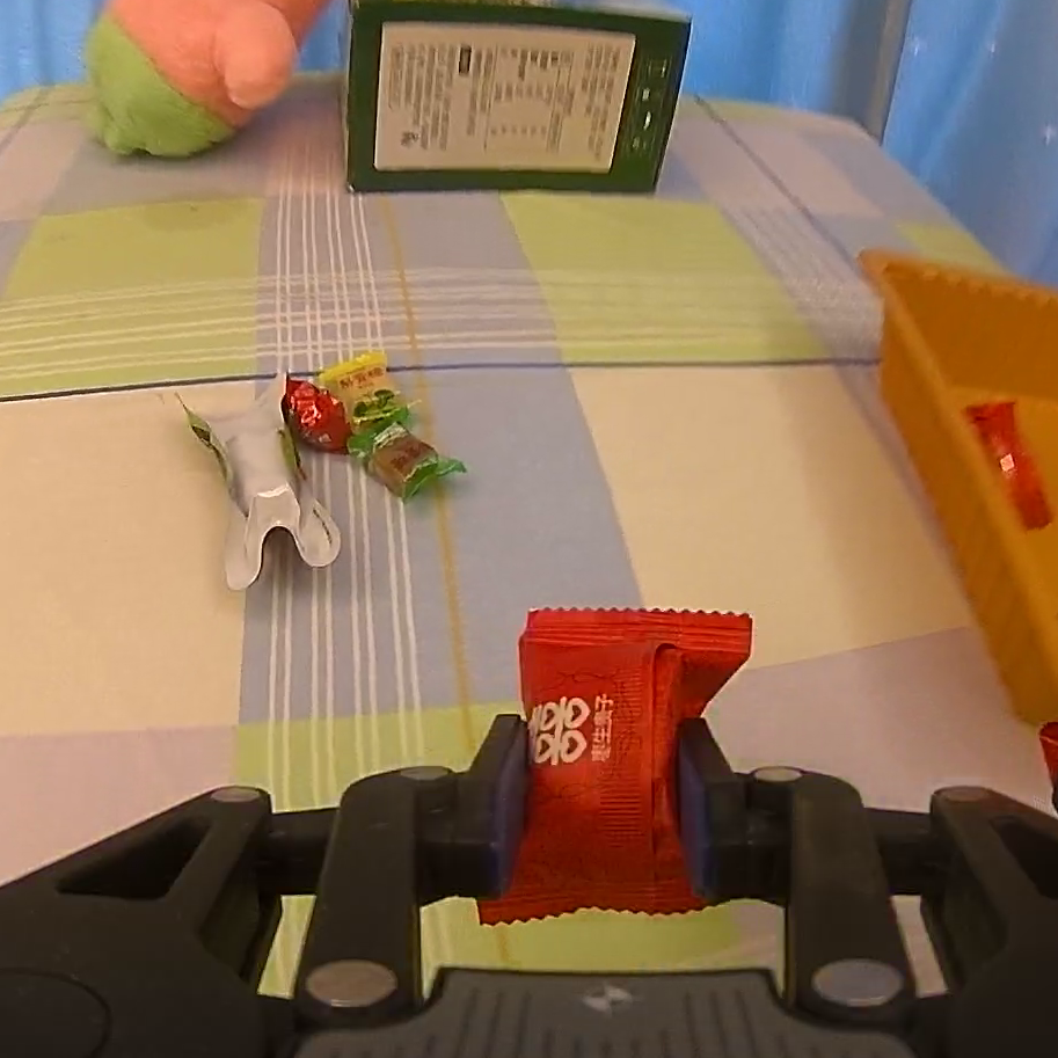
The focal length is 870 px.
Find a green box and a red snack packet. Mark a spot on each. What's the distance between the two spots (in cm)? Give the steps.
Green box: at (513, 89), depth ≈ 47.0 cm
Red snack packet: at (618, 731), depth ≈ 13.2 cm
Offset in the image plane ≈ 29.8 cm
Depth offset = 47.0 - 13.2 = 33.8 cm
Distance = √(offset in the image plane² + depth offset²) = √(29.8² + 33.8²) = 45.1 cm
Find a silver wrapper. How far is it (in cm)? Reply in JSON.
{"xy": [268, 512], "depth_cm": 29.3}
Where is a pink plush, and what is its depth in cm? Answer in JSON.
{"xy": [211, 42], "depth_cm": 43.6}
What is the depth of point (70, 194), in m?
0.449
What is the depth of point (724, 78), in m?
0.821
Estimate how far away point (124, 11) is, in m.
0.426
